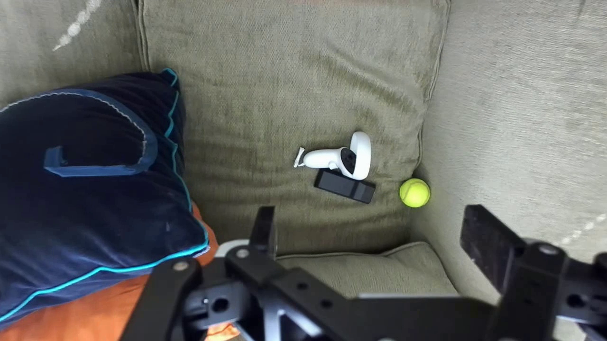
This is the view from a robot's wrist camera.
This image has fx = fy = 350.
The fuzzy yellow-green tennis ball — depth, in cm? Tell me briefly. Approximately 74.1 centimeters.
To grasp the fuzzy yellow-green tennis ball, what opening width is needed, in cm? Answer in a sentence. I'd estimate 6.2 centimeters.
